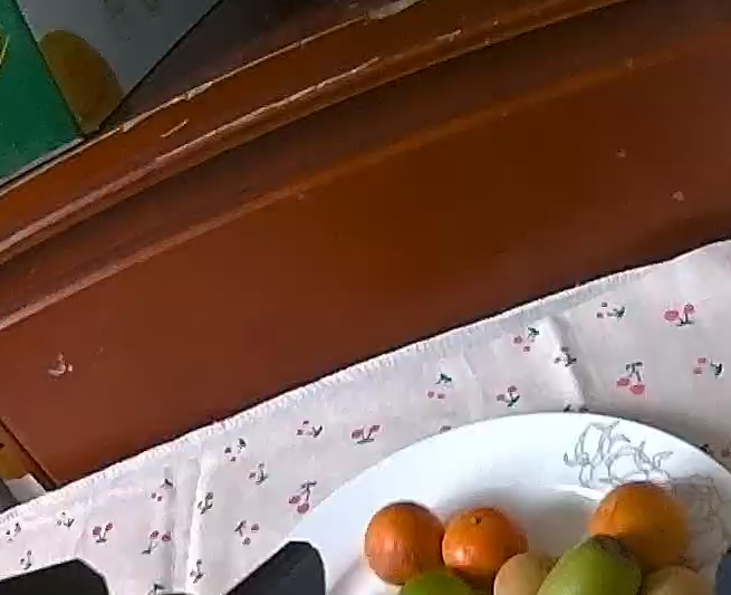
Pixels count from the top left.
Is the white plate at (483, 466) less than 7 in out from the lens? No
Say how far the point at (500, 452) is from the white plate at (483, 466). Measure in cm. Around 0.8 cm
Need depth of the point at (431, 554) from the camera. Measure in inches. Around 11.1 in
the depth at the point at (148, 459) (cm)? Around 43.0 cm
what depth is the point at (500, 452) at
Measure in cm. Around 31.9 cm
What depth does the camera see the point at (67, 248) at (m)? Around 0.372 m
